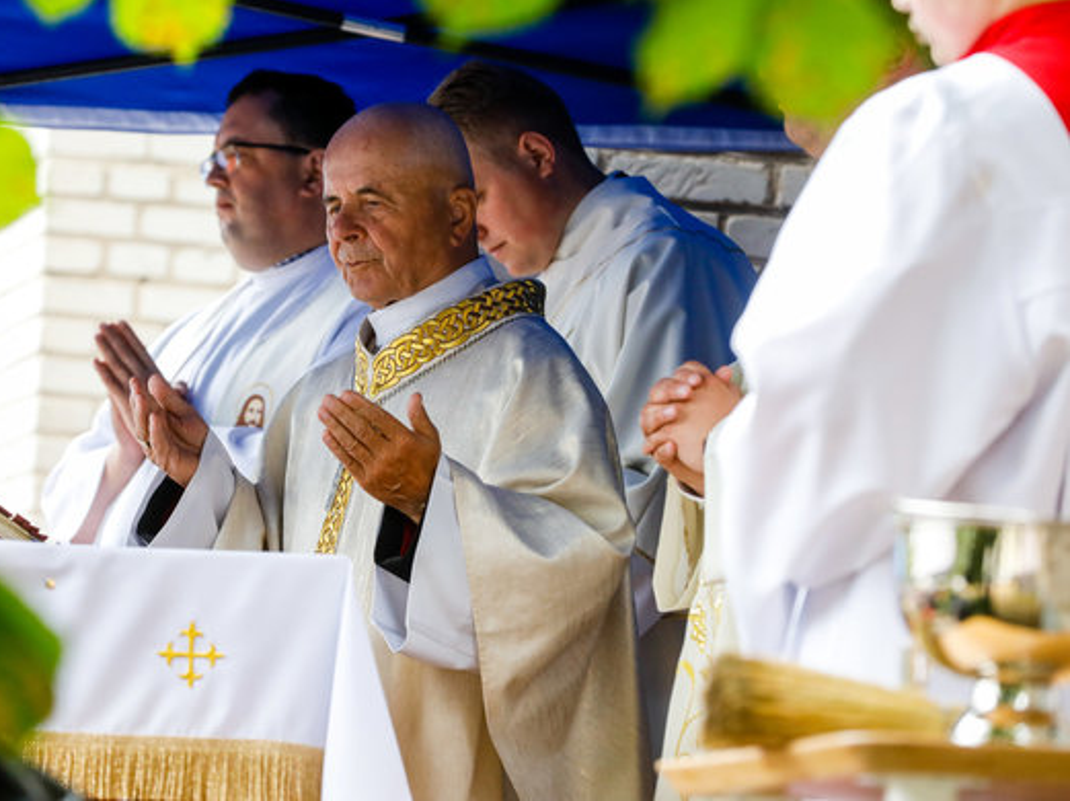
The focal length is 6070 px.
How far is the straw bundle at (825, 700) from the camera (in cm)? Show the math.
Edges: (703, 708), (956, 714)
Physical size ≈ 16.2 cm
Size in the image = √((956 - 703)² + (714 - 708)²) = 253 px
Depth = focal length · physical size / size in the image = 6070 · 16.2 / 253 = 388.7 cm
